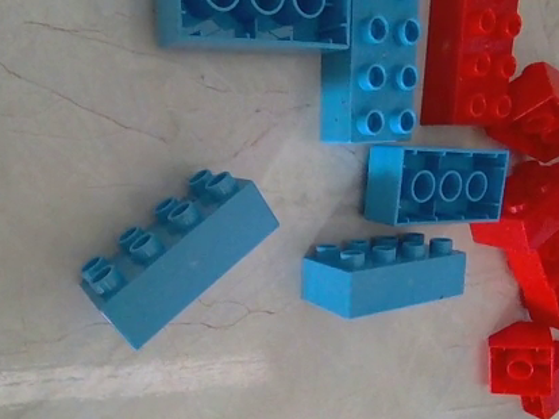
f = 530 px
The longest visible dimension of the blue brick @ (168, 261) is 6.2 cm.
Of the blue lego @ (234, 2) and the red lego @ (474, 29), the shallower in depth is the blue lego.
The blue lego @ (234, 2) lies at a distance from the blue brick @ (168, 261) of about 8.3 cm.
